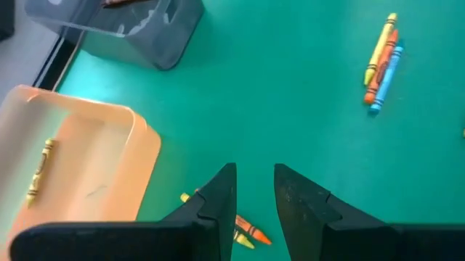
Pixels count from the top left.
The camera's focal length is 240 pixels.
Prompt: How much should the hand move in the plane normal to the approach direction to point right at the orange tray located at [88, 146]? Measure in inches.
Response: left: 8; down: 3

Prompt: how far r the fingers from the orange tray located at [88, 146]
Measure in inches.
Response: 11

